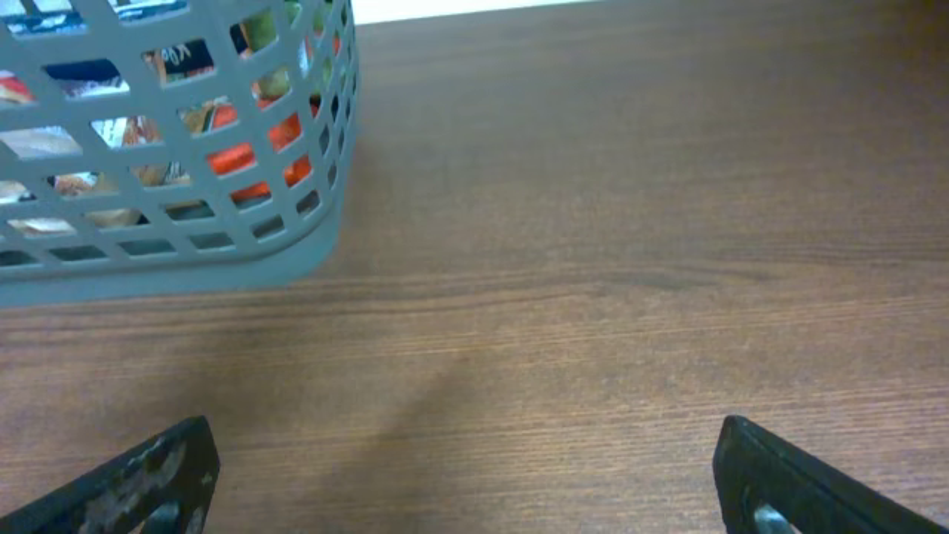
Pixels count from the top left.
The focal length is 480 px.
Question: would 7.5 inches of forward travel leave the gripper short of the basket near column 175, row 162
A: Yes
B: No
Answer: B

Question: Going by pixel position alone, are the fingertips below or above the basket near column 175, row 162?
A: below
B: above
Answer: A

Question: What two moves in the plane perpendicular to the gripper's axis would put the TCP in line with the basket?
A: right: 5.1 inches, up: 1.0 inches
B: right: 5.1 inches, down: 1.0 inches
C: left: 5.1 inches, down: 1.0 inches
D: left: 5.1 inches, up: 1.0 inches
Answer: D

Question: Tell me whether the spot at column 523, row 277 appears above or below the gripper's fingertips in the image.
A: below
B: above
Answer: B

